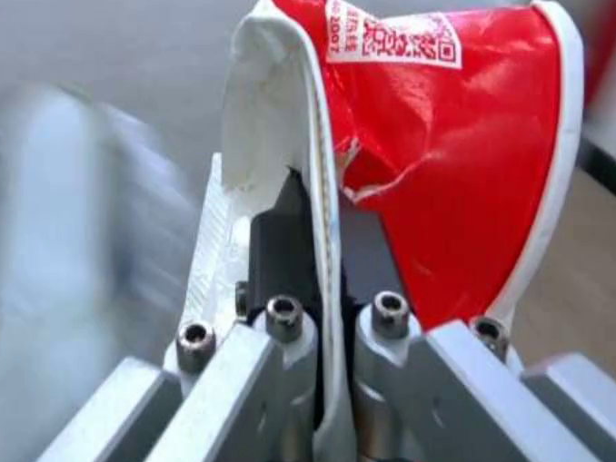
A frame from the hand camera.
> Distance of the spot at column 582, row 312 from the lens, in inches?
Maybe 29.3 inches.
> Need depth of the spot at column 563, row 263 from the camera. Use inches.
I'd estimate 32.0 inches.
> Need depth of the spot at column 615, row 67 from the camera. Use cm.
It's about 107.7 centimeters away.
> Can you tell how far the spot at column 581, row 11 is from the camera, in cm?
114.0 centimeters from the camera.
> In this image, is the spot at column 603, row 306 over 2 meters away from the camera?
no
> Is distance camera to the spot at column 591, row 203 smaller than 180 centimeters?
yes
